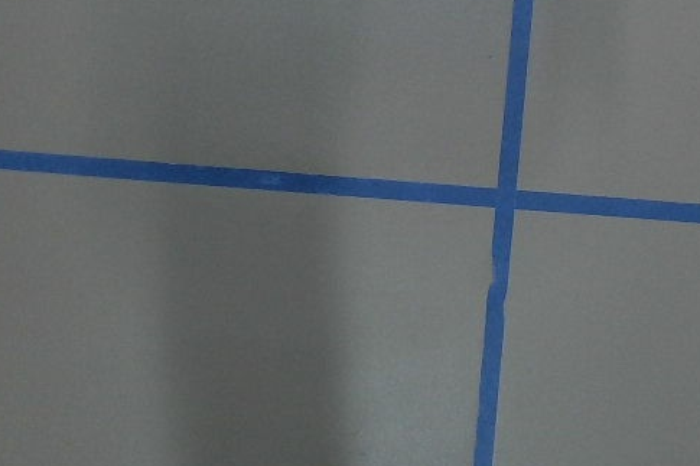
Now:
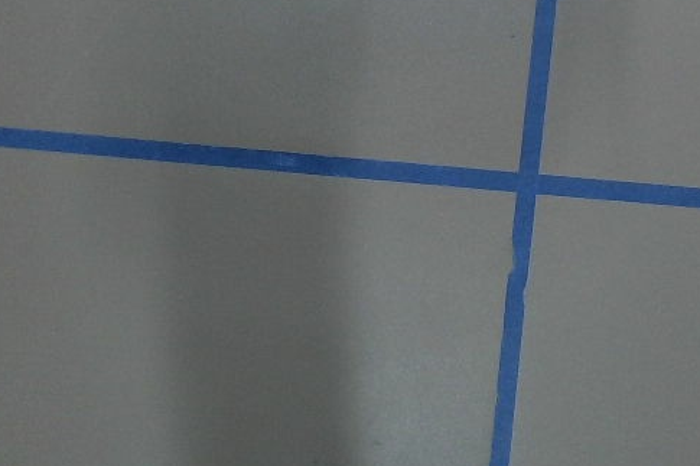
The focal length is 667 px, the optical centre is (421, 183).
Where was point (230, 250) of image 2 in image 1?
[217, 266]
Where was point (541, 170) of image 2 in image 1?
[519, 186]
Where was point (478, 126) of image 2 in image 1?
[457, 143]
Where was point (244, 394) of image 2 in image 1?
[233, 407]
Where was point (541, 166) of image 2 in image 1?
[519, 182]
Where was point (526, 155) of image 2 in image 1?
[504, 171]
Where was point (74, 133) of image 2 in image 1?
[65, 155]
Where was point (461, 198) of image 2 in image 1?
[441, 214]
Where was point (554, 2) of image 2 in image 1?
[530, 23]
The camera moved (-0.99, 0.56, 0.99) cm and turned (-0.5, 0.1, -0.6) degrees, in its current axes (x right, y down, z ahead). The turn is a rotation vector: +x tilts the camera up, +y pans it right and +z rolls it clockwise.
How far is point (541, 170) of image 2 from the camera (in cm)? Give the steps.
In image 1: (519, 186)
Lens distortion: small
With the camera's turn undone = (519, 186) rotated by (0.5, -0.1, 0.6) degrees = (518, 181)
Parallax in x = 518 - 541 = -23 px
Pixels from centre = 518 - 421 = 97 px
Depth = (focal length * move right - pixels from centre * move ahead) / parallax = (667 * (-0.99) - 97 * 0.99) / (-23) = (-660.33 - 96.03) / (-23) = -756.36 / (-23) = 32.9 cm
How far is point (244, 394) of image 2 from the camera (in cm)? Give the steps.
In image 1: (233, 407)
Lens distortion: small
With the camera's turn undone = (233, 407) rotated by (0.5, -0.1, 0.6) degrees = (230, 399)
Parallax in x = 230 - 244 = -14 px
Pixels from centre = 230 - 421 = -191 px
Depth = (focal length * move right - pixels from centre * move ahead) / parallax = (667 * (-0.99) - (-191) * 0.99) / (-14) = (-660.33 - (-189.09)) / (-14) = -471.24 / (-14) = 33.7 cm
